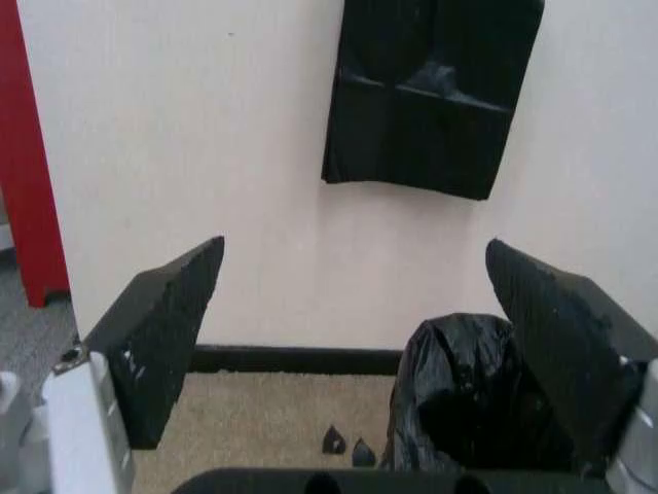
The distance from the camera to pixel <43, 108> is 19.1in.
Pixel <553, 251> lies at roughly 28.6in from the camera.
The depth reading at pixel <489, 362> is 18.1in.
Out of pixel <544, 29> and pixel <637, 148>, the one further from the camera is pixel <637, 148>.
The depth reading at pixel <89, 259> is 22.8in.
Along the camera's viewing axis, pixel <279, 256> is 25.0in out.
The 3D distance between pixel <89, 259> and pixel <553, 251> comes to 36.6in.
